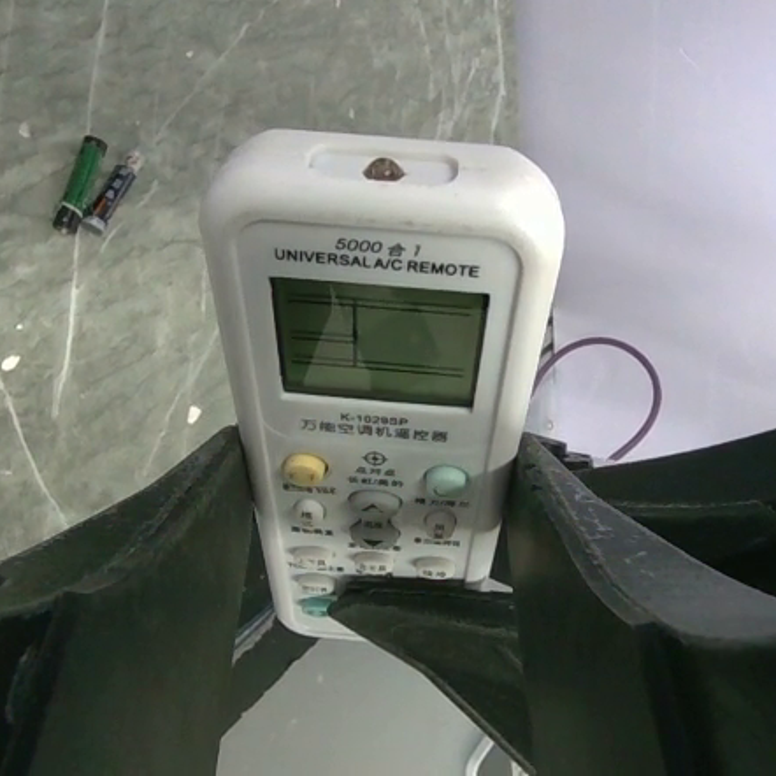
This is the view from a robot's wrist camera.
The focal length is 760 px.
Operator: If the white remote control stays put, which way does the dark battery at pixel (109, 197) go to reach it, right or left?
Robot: right
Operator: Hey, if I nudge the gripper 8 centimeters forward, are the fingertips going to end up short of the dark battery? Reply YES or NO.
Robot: YES.
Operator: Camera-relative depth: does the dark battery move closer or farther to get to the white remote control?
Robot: closer
